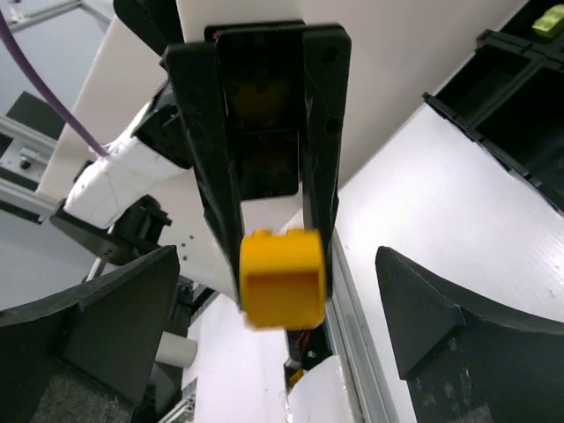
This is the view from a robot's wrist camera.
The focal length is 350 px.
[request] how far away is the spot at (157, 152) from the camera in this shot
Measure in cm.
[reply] Depth: 31.4 centimetres.
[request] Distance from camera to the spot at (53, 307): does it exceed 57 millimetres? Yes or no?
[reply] yes
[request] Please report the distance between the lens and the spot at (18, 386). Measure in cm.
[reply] About 6.4 centimetres.
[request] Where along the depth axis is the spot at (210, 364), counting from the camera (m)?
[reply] It's 0.915 metres away.
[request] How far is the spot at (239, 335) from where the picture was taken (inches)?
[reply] I'd estimate 33.9 inches.
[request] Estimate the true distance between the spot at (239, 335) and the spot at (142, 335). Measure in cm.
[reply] Around 80.0 centimetres.
